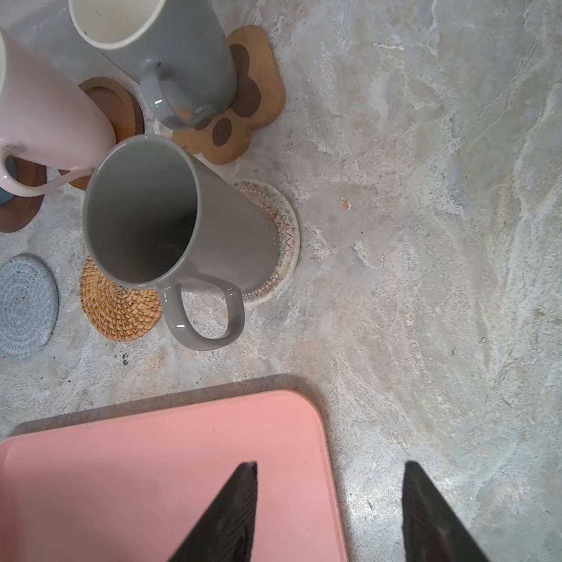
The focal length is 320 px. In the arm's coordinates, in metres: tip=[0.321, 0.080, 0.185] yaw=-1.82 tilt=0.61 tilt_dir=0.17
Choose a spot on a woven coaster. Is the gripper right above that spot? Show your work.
Woven coaster: at (284, 224)
Where the gripper would land: (376, 383)
Gap right in the image ≈ -0.076 m
Gap up in the image ≈ 0.126 m
Image right, in the arm's axes = (cos(yaw), sin(yaw)) = (cos(-1.82), sin(-1.82)) = (-0.247, -0.969)
Image up, in the arm's axes = (-sin(yaw), cos(yaw)) = (0.969, -0.247)
Move = gap right * image right + gap up * image up = -0.076 * (-0.247, -0.969) + 0.126 * (0.969, -0.247) = (0.141, 0.043) m
Target = tip + move = (0.321, 0.080) + (0.141, 0.043) = (0.462, 0.123) m
Length of the move = sqrt(0.141^2 + 0.043^2) = 0.147 m
Lined up (within 0.02 m)? 0.147 >= 0.02, so no
